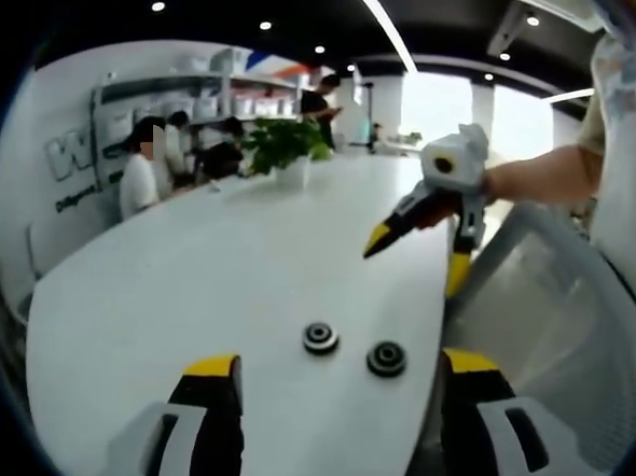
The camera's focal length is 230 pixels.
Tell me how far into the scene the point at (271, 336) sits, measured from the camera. 27.0 cm
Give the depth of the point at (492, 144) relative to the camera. 354.6 cm
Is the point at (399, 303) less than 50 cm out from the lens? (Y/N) Y
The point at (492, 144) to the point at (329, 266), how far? 523.1 cm
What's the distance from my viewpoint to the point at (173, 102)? 151.5 cm
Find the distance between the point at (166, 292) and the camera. 35.4 cm
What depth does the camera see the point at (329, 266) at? 40.9 cm
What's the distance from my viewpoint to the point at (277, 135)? 79.3 cm
